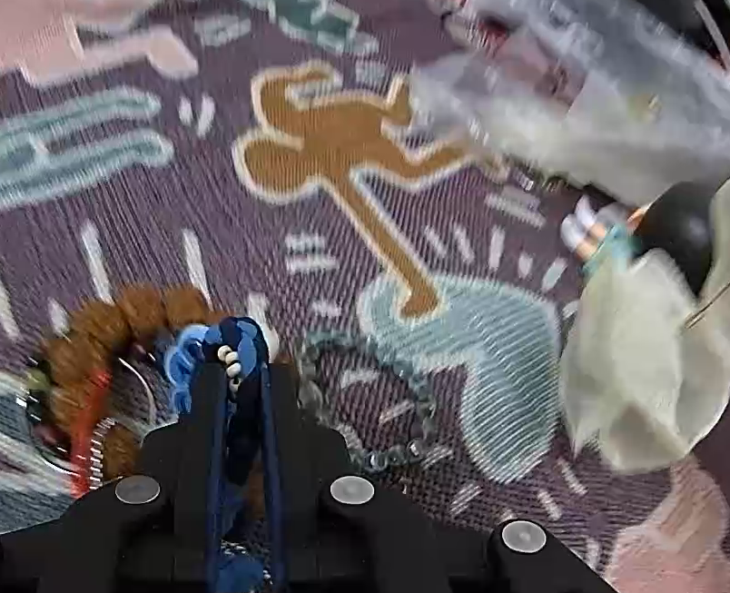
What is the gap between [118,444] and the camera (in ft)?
0.521

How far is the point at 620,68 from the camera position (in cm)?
36.3

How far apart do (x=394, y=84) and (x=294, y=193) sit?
145mm

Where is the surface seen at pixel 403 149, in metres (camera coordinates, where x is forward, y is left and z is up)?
(0.330, -0.025, 0.087)

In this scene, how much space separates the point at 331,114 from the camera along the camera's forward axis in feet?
1.074

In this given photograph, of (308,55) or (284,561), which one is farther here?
(308,55)

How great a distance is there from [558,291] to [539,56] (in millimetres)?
168

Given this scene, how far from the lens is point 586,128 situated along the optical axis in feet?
0.936

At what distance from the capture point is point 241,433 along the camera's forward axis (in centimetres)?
11.5

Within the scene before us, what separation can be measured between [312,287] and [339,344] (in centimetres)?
3.1

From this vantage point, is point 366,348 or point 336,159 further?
point 336,159

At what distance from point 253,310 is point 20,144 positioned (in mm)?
151

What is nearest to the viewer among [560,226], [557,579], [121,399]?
[557,579]

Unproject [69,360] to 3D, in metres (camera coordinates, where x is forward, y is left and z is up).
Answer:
(0.165, 0.096, -0.023)

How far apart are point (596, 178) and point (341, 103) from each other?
6.50 inches

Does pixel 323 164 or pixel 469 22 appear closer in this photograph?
pixel 323 164

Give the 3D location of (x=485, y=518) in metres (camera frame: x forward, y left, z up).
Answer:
(0.214, -0.052, -0.090)

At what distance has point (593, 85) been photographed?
0.299 m

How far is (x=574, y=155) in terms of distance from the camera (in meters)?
0.290

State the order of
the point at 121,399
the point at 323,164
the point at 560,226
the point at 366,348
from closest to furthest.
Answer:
1. the point at 121,399
2. the point at 366,348
3. the point at 323,164
4. the point at 560,226

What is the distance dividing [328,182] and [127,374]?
149mm

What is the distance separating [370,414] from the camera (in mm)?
225

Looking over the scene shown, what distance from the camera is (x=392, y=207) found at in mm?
298
